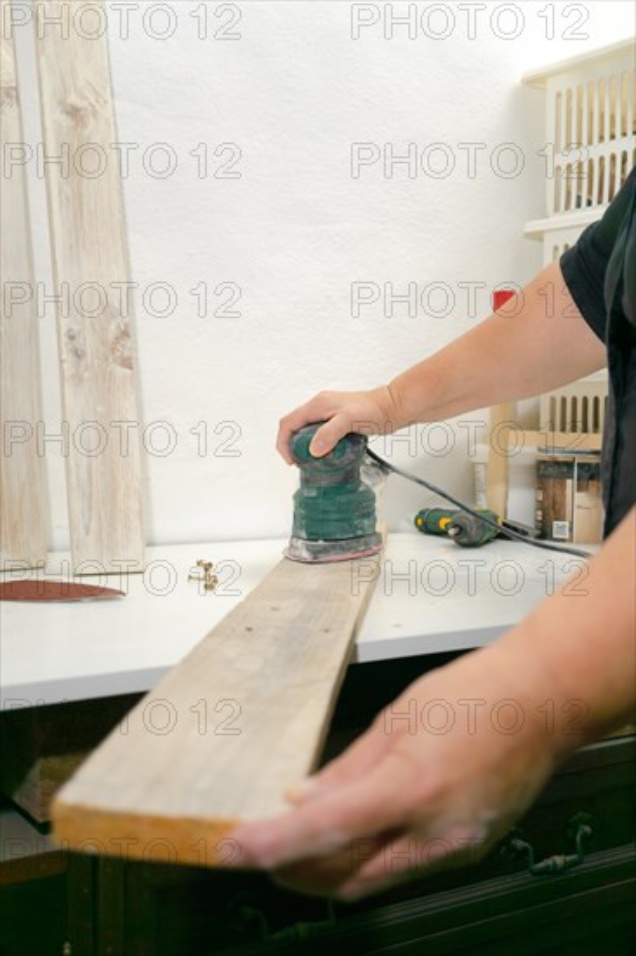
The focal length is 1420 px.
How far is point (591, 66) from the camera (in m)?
1.663
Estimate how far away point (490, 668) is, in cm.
88.6
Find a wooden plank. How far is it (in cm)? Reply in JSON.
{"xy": [223, 723], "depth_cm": 96.1}
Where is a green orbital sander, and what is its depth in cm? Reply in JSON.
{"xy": [332, 503], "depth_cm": 140.7}
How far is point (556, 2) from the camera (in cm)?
179.6
